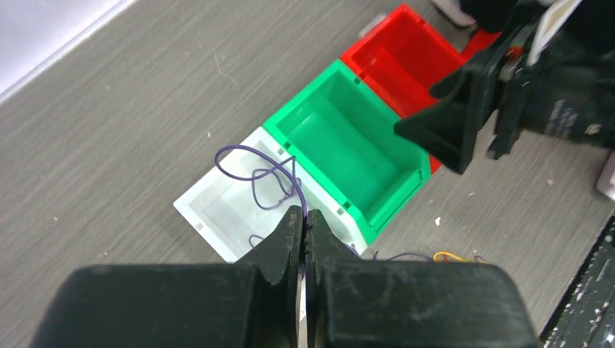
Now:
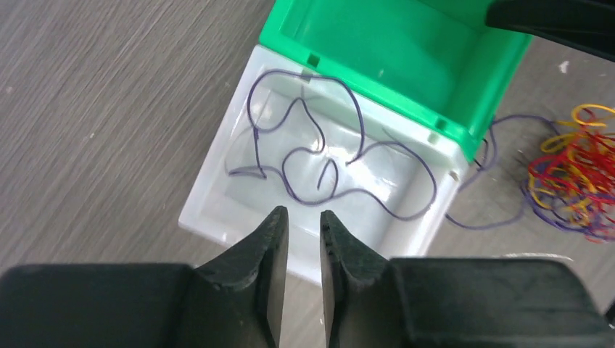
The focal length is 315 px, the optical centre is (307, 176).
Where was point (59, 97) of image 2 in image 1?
[89, 224]
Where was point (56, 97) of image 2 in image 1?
[88, 224]
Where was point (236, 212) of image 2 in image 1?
hidden
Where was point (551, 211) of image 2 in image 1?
hidden
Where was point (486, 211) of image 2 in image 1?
hidden
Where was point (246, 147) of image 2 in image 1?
hidden
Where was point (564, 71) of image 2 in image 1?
[438, 224]
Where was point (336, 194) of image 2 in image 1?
hidden
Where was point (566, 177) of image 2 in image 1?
hidden
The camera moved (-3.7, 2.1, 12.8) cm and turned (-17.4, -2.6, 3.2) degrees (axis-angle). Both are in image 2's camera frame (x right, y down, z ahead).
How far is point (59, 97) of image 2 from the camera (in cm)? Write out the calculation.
In image 1: (89, 224)
Lens distortion: small
With the camera's turn undone = (89, 224) rotated by (17.4, 2.6, -3.2) degrees = (111, 139)
Disparity in x = 111 - 59 = 52 px
Pixels from centre = 111 - 307 = -196 px
Depth = (focal length * move right - pixels from centre * move ahead) / disparity = (315 * (-3.7) - (-196) * 12.8) / 52 = (-1165.5 - (-2508.8)) / 52 = 1343.3 / 52 = 25.8 cm
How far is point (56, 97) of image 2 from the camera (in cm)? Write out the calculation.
In image 1: (88, 224)
Lens distortion: small
With the camera's turn undone = (88, 224) rotated by (17.4, 2.6, -3.2) degrees = (110, 139)
Disparity in x = 110 - 56 = 54 px
Pixels from centre = 110 - 307 = -197 px
Depth = (focal length * move right - pixels from centre * move ahead) / disparity = (315 * (-3.7) - (-197) * 12.8) / 54 = (-1165.5 - (-2521.6)) / 54 = 1356.1 / 54 = 25.1 cm
